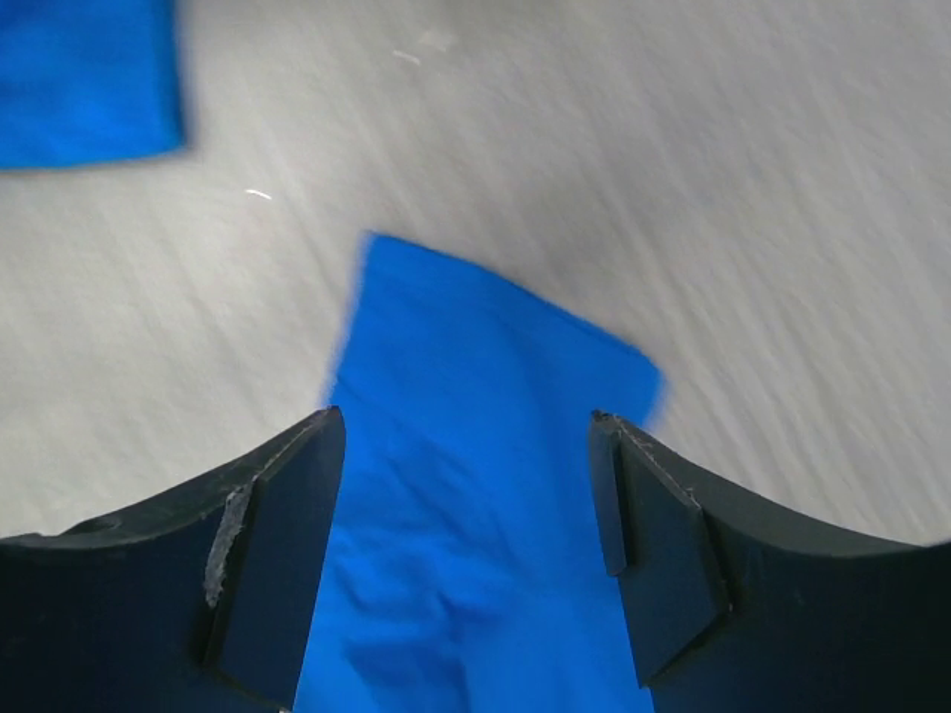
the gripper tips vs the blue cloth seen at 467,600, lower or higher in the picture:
higher
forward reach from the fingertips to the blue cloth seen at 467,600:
10 mm
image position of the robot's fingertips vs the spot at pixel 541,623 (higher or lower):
higher
